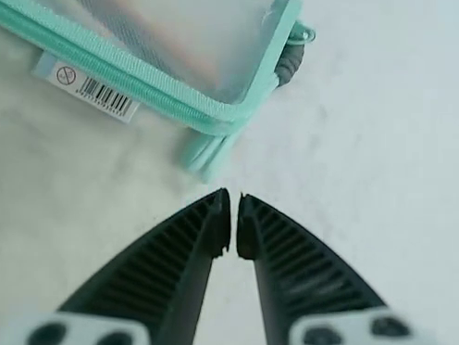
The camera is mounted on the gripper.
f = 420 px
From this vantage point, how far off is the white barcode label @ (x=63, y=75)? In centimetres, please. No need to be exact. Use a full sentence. Measured from the camera, the white barcode label @ (x=63, y=75) is 24 cm away.
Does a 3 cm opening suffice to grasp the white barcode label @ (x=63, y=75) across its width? Yep.
